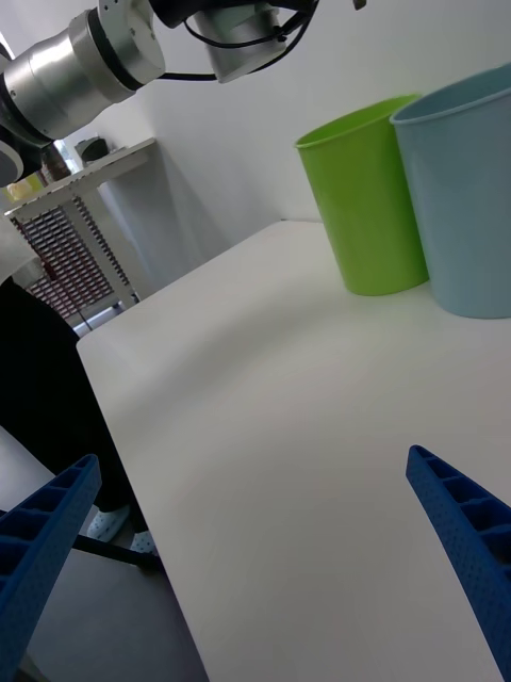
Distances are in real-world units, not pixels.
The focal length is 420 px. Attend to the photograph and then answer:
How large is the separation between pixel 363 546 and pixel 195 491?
0.17 metres

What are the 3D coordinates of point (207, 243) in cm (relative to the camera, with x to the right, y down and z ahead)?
(-15.5, -35.6, 148.0)

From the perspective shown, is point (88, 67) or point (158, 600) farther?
point (158, 600)

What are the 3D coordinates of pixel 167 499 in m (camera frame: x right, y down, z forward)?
(-0.081, 0.151, 0.406)

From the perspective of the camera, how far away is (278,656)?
0.26 metres

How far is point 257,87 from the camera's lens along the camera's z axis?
842mm

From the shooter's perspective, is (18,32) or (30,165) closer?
(30,165)

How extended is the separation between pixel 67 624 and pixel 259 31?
1.54m

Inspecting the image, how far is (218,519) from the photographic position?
362 millimetres

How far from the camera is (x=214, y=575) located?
0.32 metres

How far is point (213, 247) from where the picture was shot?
1451 millimetres

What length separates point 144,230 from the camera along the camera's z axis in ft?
6.46

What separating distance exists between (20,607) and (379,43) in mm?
718

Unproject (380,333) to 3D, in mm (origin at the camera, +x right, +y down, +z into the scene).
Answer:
(153, -13, 497)

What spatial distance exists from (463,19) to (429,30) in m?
0.05

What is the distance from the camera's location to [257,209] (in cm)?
110.4

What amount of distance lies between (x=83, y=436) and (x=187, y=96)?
3.074 ft

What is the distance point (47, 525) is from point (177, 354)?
536 millimetres

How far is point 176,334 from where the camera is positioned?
0.71 metres

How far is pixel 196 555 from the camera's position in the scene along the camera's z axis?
1.115 ft

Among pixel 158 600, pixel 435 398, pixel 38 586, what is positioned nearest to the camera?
pixel 38 586

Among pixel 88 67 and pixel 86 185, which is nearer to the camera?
pixel 88 67

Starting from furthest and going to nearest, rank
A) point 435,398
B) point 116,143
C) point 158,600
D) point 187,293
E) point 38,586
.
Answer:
1. point 116,143
2. point 158,600
3. point 187,293
4. point 435,398
5. point 38,586
